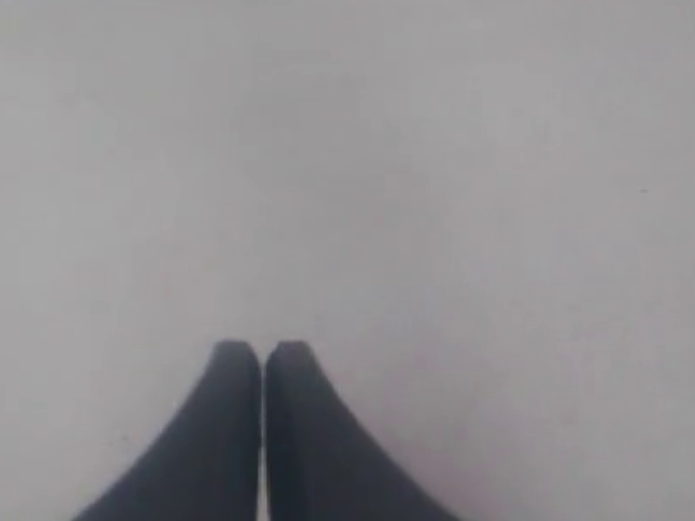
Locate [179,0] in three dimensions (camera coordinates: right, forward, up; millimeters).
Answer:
(-70, 353, 109)

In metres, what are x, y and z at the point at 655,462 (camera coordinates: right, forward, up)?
(0.098, 0.297, -0.064)

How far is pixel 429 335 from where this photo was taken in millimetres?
311

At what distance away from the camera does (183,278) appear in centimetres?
32.1

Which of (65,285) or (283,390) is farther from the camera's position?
(65,285)

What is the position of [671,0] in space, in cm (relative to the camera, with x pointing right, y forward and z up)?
(12.4, 34.0, 10.0)

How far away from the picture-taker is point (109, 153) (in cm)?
33.6

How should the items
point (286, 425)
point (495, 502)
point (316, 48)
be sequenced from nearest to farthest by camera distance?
point (286, 425) → point (495, 502) → point (316, 48)

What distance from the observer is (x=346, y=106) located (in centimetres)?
33.5

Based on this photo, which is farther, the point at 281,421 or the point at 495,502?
the point at 495,502

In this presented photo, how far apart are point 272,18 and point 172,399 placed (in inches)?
6.19

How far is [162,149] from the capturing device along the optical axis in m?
0.335

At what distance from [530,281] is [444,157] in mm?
56

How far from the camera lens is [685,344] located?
306mm

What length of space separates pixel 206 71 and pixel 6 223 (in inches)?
3.94

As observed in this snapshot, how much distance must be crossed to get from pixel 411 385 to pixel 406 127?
9.7 centimetres

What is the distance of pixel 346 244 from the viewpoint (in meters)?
0.321

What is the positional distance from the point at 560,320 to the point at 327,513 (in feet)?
0.807

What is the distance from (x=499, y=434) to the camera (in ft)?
0.989

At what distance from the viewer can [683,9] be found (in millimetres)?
339

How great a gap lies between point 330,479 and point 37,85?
12.15 inches

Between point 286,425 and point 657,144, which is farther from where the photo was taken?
point 657,144

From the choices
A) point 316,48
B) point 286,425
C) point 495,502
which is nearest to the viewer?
point 286,425
